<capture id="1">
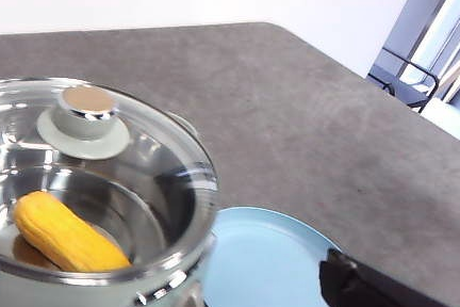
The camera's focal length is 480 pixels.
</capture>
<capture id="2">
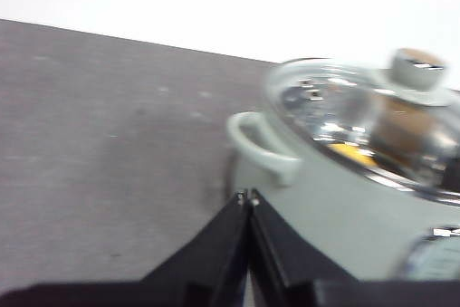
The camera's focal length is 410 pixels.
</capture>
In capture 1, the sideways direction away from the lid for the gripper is right.
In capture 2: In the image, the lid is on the right.
